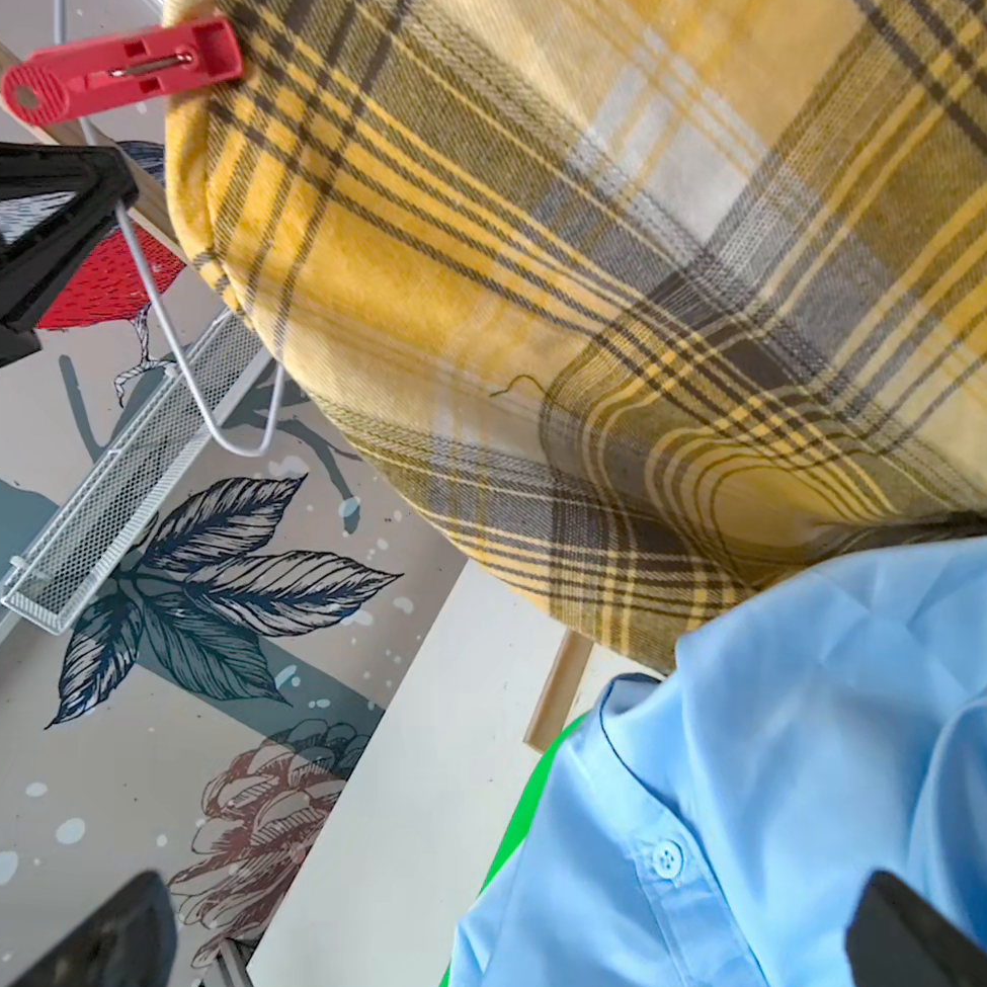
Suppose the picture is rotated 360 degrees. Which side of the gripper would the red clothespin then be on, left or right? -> left
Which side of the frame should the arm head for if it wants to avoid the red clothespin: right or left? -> right
